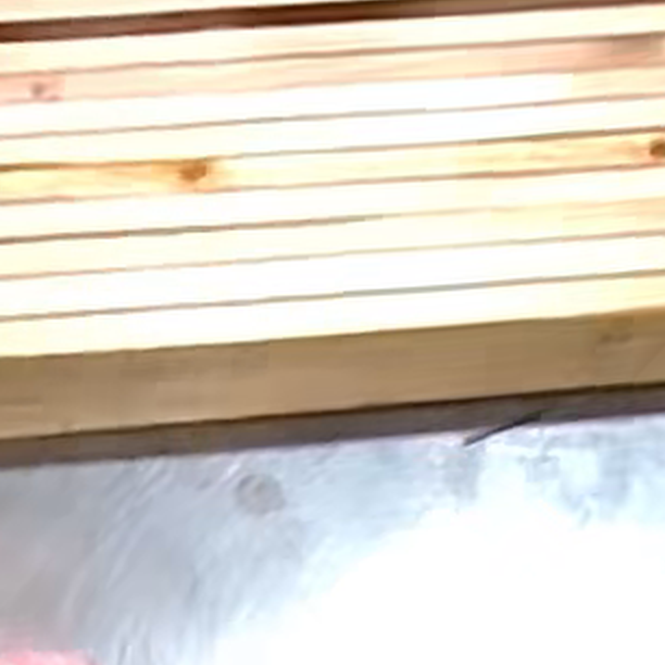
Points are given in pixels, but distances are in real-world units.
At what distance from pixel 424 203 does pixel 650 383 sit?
11.4cm

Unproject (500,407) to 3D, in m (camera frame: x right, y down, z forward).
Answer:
(0.064, 0.029, 0.539)

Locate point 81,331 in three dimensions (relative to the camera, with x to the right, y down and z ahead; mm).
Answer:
(-84, 0, 483)

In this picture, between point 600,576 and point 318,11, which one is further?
point 318,11

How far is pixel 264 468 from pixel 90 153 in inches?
5.14

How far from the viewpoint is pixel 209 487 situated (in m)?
0.517

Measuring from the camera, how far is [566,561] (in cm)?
50.9

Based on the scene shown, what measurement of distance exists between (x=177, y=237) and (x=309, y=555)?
121 mm

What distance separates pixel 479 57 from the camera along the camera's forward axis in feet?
1.784

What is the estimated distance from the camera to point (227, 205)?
0.510 metres

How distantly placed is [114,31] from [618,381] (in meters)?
0.234

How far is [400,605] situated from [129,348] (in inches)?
5.13

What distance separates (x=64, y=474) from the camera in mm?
521

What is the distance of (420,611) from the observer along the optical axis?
0.499 m

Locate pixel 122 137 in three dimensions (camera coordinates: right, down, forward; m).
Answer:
(-0.076, -0.071, 0.526)

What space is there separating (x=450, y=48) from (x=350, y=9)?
0.142 feet

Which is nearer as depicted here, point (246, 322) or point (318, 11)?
point (246, 322)

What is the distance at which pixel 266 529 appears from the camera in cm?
51.0

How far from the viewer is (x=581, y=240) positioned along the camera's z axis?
1.648 feet

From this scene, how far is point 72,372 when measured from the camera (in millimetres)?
490
